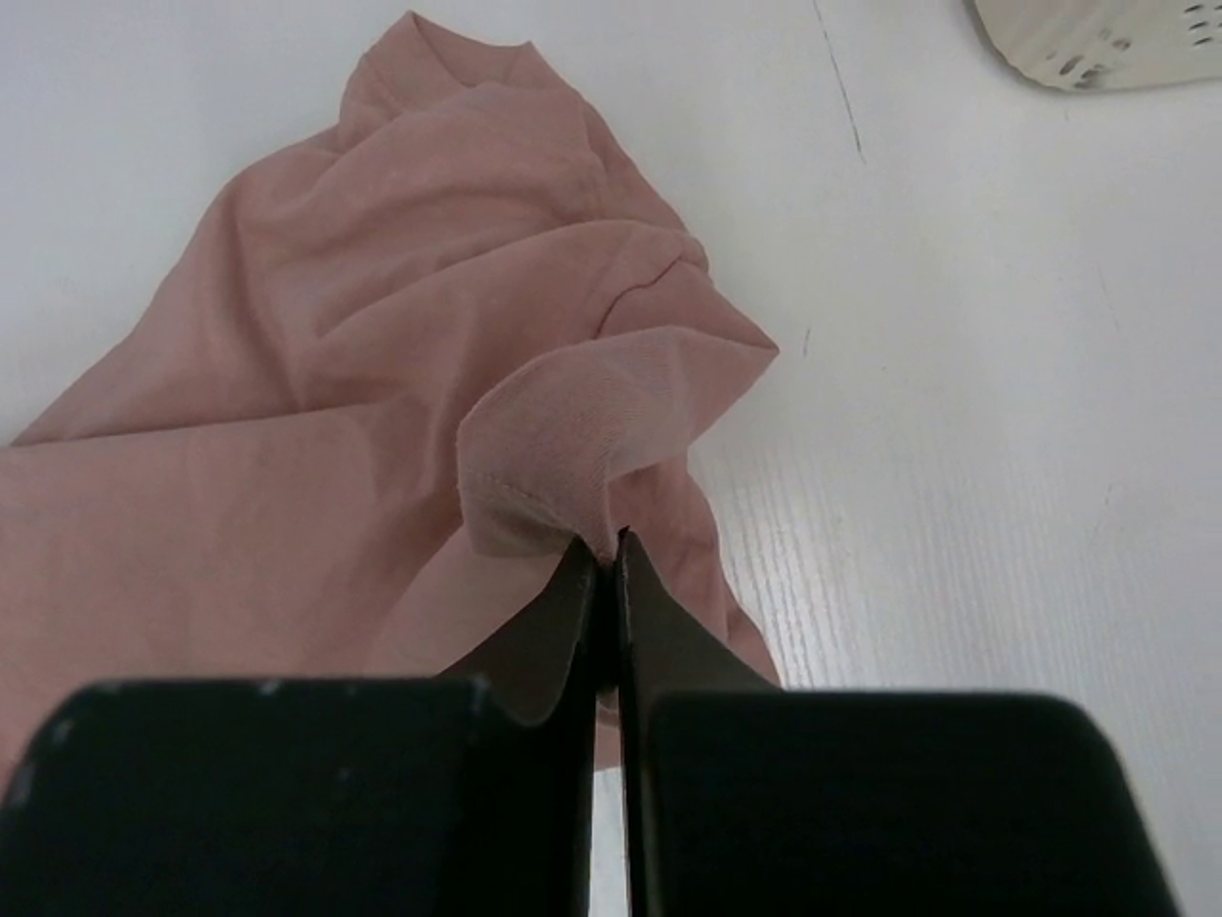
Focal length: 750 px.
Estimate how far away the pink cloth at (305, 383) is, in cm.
26.8
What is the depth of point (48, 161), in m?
0.290
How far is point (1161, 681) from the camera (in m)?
0.284
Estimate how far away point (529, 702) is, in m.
0.072
